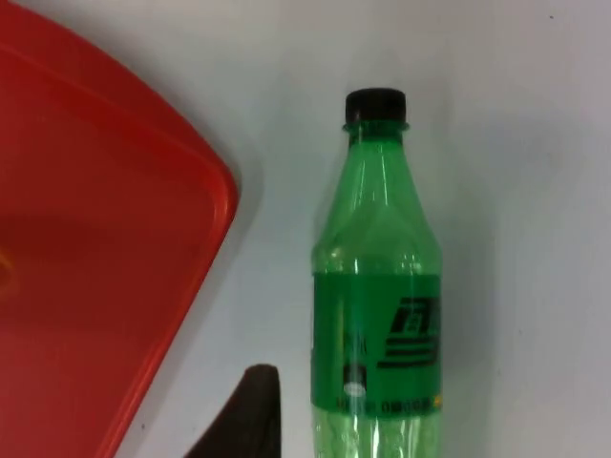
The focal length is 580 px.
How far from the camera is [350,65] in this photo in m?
0.300

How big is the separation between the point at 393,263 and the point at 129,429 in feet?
0.543

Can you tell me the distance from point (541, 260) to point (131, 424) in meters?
0.223

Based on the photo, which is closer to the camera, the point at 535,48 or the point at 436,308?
the point at 436,308

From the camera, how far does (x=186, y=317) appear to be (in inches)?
11.86

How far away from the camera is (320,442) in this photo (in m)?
0.256

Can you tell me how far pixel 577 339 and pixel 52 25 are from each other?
300 mm

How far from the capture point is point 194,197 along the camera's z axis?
0.967 ft

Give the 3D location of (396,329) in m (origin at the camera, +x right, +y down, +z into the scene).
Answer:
(0.037, 0.034, 0.236)

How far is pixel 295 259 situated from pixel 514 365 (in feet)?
0.394

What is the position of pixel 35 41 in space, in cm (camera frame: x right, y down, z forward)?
(-13.1, -10.0, 28.6)

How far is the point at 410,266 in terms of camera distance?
24.2 centimetres

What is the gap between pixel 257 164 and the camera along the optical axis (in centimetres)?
30.2

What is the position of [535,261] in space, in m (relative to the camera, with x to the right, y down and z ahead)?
(0.114, 0.008, 0.290)

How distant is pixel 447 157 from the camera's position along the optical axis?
0.295 m

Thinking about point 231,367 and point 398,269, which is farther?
point 231,367

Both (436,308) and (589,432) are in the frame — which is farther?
(589,432)

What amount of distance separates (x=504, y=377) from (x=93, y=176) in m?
0.232

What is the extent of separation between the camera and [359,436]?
0.237 m

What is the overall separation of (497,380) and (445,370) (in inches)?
1.00

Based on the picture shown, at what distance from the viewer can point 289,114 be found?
0.301 metres
